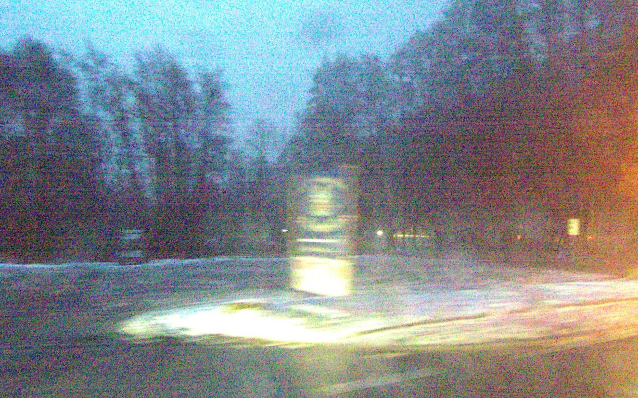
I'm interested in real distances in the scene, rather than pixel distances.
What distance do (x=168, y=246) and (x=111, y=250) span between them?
12.9m

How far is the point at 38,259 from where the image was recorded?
2837 centimetres

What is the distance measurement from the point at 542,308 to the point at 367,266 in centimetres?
1209

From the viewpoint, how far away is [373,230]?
50.0m

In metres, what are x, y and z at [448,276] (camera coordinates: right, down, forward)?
(4.54, 2.63, 16.76)

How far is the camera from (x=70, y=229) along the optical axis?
35300mm

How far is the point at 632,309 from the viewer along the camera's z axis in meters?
9.37

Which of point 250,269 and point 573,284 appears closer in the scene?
point 573,284

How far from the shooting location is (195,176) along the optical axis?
46466mm

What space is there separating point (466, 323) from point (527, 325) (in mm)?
955

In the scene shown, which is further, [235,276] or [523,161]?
[523,161]

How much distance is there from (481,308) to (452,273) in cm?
907

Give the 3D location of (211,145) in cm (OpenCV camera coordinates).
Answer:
(-1012, -478, 4458)

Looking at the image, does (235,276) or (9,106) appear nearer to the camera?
(235,276)

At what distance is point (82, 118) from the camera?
41.8 meters

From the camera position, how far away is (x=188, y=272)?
58.7 ft

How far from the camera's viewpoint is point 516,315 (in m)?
8.42

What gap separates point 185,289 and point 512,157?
2882 cm

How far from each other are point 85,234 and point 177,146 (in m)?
11.3

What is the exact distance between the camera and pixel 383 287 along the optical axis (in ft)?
43.7

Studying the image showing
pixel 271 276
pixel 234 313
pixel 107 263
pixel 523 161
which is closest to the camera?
pixel 234 313

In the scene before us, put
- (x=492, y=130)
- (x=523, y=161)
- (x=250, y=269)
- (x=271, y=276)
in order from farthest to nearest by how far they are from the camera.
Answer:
(x=523, y=161) → (x=492, y=130) → (x=250, y=269) → (x=271, y=276)

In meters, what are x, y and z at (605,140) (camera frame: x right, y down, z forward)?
(13.68, -2.66, 23.49)
